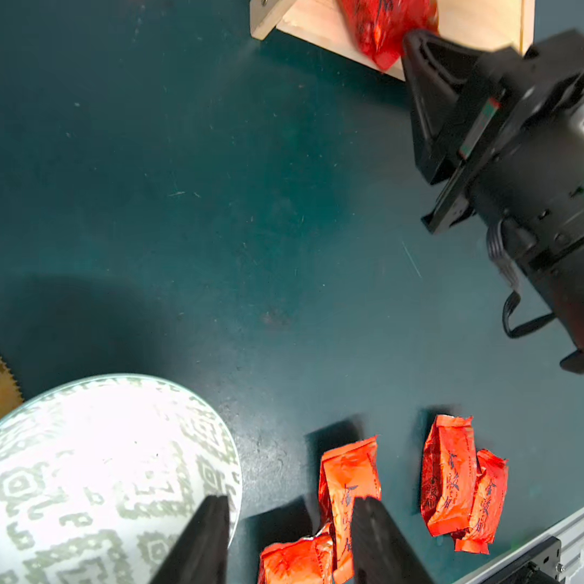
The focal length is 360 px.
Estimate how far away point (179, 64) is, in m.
0.204
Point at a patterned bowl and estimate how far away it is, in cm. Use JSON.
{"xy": [66, 502], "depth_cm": 17.7}
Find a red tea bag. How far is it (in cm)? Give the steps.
Pixel: (448, 468)
Opposite edges: (422, 474), (476, 478)
Apparent size = sqrt((476 - 422)^2 + (478 - 474)^2) = 54 px
True size: about 5.3 cm
Distance from the camera = focal length * true size / apparent size = 360 * 5.3 / 54 = 35.3 cm
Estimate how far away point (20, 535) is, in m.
0.162
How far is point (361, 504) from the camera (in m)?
0.090
